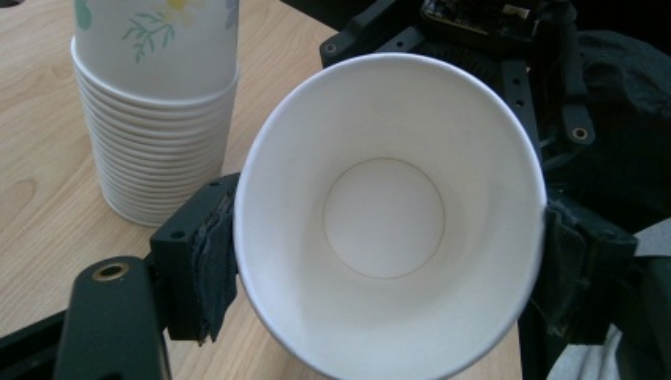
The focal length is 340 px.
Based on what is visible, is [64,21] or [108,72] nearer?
[108,72]

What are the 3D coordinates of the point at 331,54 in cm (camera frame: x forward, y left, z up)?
(15.3, 0.2, 6.0)

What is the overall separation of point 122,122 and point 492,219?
0.156 m

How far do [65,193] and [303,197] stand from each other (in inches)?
7.15

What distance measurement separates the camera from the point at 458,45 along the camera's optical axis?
15.5 centimetres

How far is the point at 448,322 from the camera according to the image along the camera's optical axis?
88mm

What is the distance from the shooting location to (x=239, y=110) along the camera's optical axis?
1.016 ft

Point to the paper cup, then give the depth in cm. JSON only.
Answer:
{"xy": [386, 214], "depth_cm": 13.3}

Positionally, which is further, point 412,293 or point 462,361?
point 412,293

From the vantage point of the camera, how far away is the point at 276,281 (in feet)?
0.294

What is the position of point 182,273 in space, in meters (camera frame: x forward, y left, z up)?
(0.069, 0.031, -0.017)

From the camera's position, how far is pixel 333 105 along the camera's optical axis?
9.4 centimetres

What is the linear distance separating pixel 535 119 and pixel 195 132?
0.153 metres

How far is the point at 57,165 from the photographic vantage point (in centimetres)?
21.8

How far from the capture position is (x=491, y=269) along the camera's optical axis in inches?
3.53

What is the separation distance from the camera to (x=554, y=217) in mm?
77

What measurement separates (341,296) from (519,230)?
5.4 cm

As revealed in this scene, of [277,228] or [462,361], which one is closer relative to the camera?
[462,361]
